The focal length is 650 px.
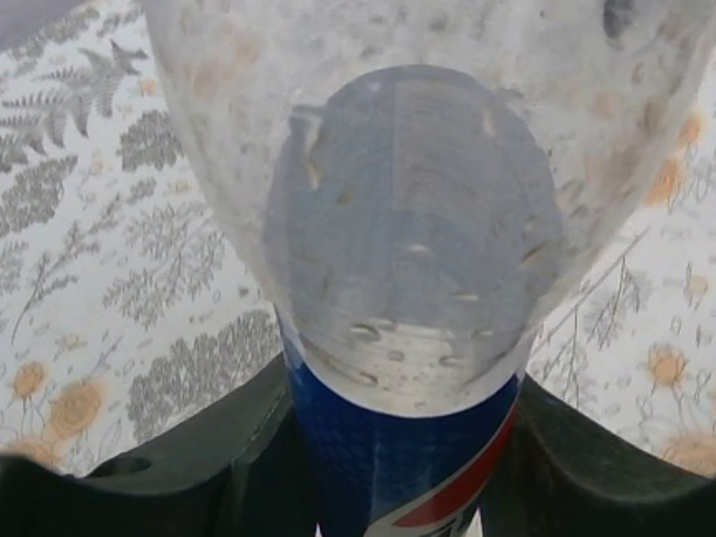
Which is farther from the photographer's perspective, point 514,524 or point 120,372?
point 120,372

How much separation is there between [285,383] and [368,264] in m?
0.064

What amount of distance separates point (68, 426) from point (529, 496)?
0.331m

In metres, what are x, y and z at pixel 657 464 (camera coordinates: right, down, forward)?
(0.035, 0.023, 0.074)

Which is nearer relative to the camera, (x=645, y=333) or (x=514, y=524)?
(x=514, y=524)

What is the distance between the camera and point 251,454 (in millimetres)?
81

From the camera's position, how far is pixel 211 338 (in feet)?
1.179

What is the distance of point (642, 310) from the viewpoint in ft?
1.022

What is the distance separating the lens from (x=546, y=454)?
0.255 ft

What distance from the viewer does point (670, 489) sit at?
6.2cm

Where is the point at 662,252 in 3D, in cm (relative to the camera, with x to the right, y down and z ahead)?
(15.8, -0.8, 32.6)

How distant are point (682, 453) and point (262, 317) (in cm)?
21.8

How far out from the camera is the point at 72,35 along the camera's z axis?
1.825 feet

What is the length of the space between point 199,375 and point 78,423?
2.66 inches

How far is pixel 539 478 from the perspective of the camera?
0.068 meters

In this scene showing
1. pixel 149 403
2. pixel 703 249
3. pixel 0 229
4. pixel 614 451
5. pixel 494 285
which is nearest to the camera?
pixel 494 285

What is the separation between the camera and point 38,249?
42.6 centimetres

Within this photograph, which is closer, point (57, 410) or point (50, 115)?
point (57, 410)

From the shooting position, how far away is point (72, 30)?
56.1cm

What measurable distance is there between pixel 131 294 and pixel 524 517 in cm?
34.7

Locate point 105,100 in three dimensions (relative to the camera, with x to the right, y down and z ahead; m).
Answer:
(-0.187, -0.125, 0.497)

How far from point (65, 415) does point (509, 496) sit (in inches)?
12.65

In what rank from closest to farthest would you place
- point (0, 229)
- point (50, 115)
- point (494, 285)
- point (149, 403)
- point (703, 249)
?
point (494, 285) < point (703, 249) < point (149, 403) < point (0, 229) < point (50, 115)
